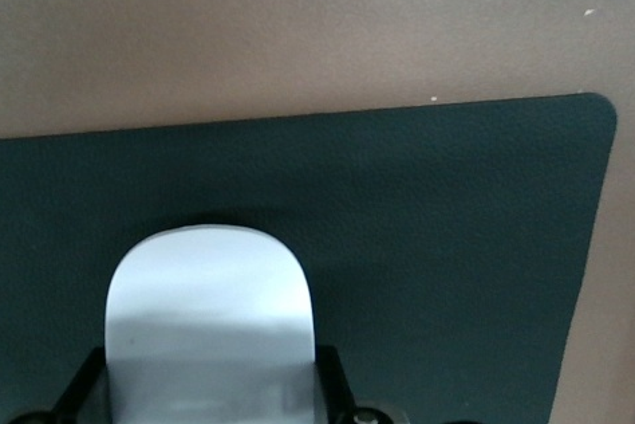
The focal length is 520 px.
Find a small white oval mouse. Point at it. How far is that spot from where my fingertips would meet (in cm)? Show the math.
Where the fingertips would meet: at (215, 370), depth ≈ 16.4 cm
Small white oval mouse: at (209, 342), depth ≈ 14.6 cm
Ahead = object depth - fingertip depth = 14.6 - 16.4 = -1.8 cm
Right of the fingertips ≈ 0.0 cm
Down from the fingertips ≈ -1.5 cm
Distance = sqrt(ahead^2 + right^2 + down^2) = sqrt((-1.8)^2 + 0.0^2 + (-1.5)^2) = 2.3 cm
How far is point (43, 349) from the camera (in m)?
0.170
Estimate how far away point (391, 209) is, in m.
0.158
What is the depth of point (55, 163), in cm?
14.6
